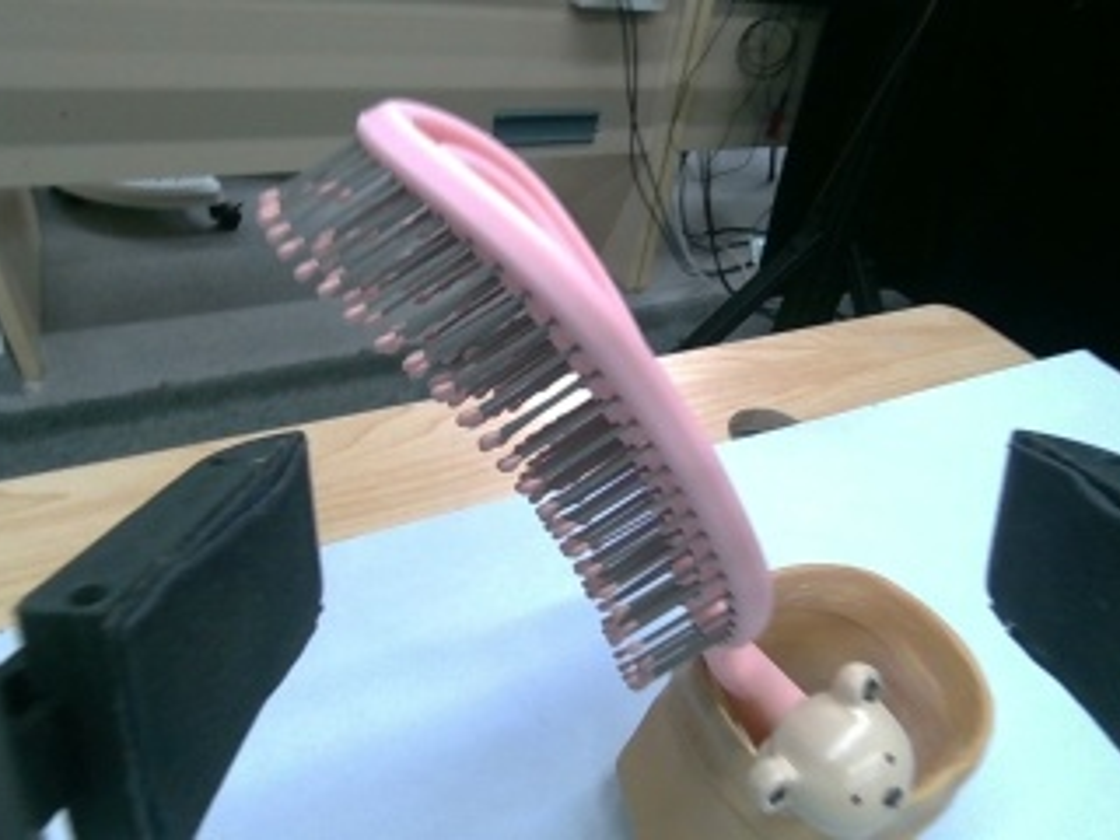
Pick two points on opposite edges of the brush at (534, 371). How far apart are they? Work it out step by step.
Physical size ≈ 10.1 cm
Edges: (352, 148), (751, 636)
Size in pixels = √((751 − 352)² + (636 − 148)²) = 630 px
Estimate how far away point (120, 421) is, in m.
1.20
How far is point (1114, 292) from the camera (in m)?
1.07
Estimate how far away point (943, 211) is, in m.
1.37
